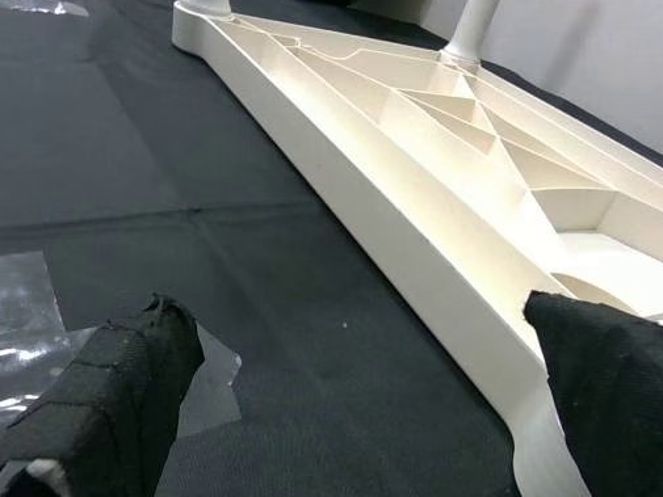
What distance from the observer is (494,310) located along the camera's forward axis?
0.673 feet

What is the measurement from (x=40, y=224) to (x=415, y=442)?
6.65 inches

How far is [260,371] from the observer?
7.28 inches

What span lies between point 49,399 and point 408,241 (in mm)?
193

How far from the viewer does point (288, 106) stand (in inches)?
13.00

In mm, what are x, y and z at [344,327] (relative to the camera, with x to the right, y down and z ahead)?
(5, 32, 218)

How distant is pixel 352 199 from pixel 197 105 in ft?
0.509

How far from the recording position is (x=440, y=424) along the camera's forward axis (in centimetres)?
19.0

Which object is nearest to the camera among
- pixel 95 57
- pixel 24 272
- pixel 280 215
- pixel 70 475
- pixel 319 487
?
pixel 70 475

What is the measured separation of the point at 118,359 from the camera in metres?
0.073

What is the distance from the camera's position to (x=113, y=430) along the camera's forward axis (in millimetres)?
67

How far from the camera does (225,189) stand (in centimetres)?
28.3

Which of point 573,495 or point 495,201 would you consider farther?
point 495,201

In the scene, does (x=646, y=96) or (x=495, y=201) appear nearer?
(x=495, y=201)

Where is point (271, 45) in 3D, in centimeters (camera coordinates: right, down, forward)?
(-5.0, -16.9, 44.9)

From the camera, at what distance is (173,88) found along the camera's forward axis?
38.4 centimetres

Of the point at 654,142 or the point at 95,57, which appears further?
the point at 654,142

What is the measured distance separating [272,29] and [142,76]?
145 mm

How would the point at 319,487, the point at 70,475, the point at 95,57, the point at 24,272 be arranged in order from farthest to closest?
the point at 95,57
the point at 24,272
the point at 319,487
the point at 70,475

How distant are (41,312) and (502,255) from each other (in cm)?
18.5

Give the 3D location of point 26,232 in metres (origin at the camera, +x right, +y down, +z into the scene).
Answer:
(-0.120, -0.006, 0.210)

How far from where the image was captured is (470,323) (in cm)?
21.5
